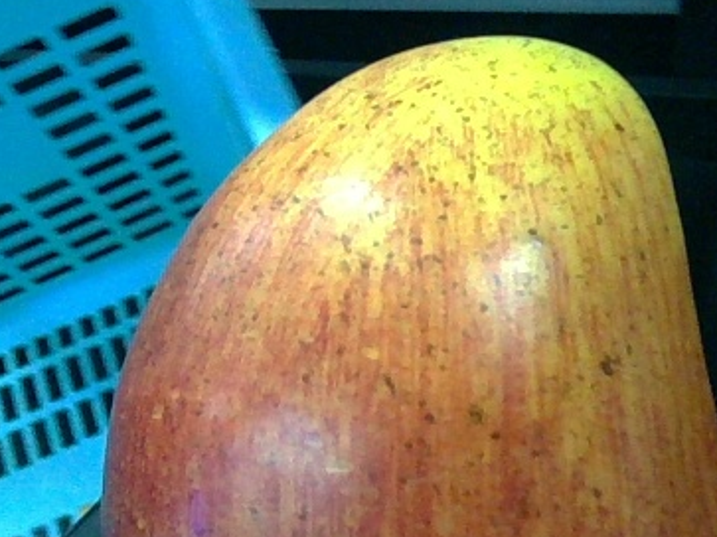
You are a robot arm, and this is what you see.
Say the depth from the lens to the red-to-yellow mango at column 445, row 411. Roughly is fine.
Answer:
6cm
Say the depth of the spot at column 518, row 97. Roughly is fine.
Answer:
7cm
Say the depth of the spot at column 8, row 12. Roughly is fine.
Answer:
29cm
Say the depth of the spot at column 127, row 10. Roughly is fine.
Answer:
31cm
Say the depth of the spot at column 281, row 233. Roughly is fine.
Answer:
7cm
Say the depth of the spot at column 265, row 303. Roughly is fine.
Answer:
7cm
